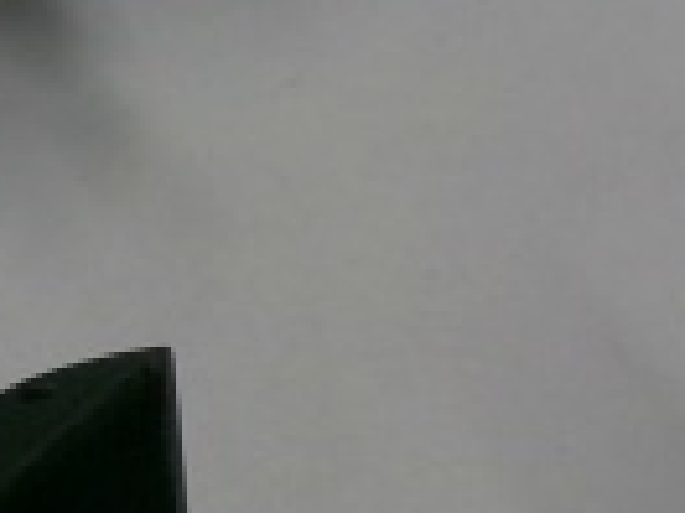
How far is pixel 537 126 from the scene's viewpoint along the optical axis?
272mm

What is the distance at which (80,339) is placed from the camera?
0.30 m

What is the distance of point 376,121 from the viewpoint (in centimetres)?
29.5

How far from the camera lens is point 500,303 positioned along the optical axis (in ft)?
0.82

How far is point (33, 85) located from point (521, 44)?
0.15 metres

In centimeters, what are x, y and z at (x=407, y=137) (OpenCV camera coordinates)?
(1.7, -3.0, 28.8)

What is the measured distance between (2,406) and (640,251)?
0.578 feet

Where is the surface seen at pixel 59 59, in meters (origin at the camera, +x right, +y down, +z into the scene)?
(-0.080, -0.058, 0.363)

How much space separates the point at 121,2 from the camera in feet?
1.20

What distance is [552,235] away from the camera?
0.25 m

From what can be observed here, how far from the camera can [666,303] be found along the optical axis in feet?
0.76

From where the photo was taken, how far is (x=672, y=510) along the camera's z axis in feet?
0.67

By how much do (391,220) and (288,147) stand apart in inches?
1.67

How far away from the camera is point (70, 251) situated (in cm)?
31.5

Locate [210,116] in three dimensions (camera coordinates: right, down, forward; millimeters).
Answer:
(-33, -38, 322)
